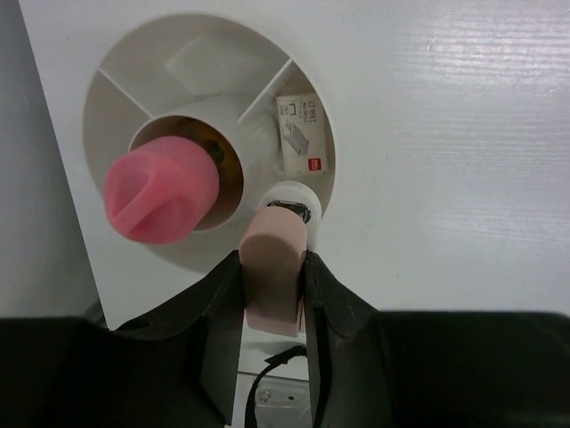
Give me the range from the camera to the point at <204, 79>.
Roughly 0.254 meters from the viewpoint.
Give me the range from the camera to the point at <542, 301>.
Roughly 0.297 meters from the viewpoint.
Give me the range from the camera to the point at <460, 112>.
Roughly 0.248 meters from the viewpoint.
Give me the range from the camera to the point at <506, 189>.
Roughly 0.264 meters from the viewpoint.
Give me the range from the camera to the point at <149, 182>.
Roughly 0.132 meters from the viewpoint.
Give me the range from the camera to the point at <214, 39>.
Roughly 0.245 meters from the viewpoint.
